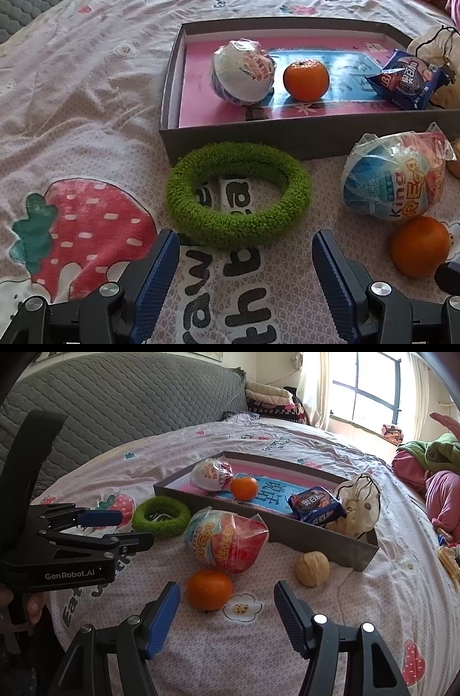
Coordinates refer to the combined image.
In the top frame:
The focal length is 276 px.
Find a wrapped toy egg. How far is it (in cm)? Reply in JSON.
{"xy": [243, 72], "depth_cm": 18.9}
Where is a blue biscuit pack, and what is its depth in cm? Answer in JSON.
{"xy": [409, 83], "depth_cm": 20.7}
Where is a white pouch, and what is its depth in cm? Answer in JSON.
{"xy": [453, 59], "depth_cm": 20.3}
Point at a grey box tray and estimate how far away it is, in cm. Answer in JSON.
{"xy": [324, 136], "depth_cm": 18.0}
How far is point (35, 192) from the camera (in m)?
0.157
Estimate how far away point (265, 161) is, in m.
0.165
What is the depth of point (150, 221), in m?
0.149
